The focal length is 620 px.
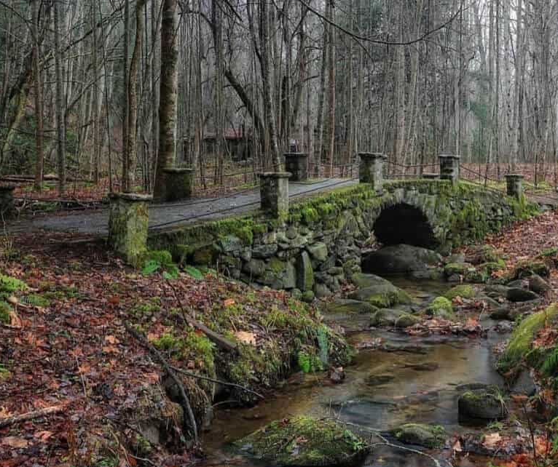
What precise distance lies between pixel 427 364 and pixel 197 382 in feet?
11.4

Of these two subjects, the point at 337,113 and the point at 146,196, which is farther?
the point at 337,113

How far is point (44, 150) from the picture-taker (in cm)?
2061

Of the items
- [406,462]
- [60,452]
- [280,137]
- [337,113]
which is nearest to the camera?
[60,452]

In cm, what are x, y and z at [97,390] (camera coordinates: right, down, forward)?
(-139, 121, 480)

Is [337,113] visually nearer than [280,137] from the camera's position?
No

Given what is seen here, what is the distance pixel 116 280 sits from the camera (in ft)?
23.4

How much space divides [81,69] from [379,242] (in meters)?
12.4

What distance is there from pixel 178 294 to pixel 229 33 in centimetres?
1068

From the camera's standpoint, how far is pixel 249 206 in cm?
1067

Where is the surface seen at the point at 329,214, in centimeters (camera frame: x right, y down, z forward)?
(95, -35, 1167)

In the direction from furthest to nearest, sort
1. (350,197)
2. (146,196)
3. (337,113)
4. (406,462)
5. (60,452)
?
(337,113)
(350,197)
(146,196)
(406,462)
(60,452)

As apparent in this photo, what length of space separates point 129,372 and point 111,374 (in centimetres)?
18

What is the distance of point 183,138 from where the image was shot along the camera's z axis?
23.2 m

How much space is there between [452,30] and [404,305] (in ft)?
54.8

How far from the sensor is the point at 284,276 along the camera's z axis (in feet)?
33.5

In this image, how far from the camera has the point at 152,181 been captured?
16255 mm

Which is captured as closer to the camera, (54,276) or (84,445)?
(84,445)

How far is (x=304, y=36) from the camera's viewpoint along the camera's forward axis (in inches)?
641

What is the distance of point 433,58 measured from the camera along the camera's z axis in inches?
995

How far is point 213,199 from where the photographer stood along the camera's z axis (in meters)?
12.1

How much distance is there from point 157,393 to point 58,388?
2.64 ft

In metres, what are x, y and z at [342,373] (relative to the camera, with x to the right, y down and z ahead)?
(0.76, 1.68, 7.45)
